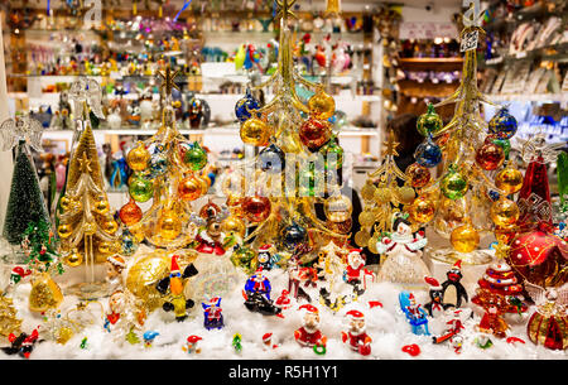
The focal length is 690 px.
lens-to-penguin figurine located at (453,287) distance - 784 mm
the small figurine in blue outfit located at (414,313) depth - 732 mm
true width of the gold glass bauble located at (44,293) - 36 mm
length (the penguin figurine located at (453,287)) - 51 mm
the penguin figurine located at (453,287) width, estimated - 26 mm
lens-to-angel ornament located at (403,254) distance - 809 mm
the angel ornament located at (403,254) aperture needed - 51 mm
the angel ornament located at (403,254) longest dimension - 84 mm
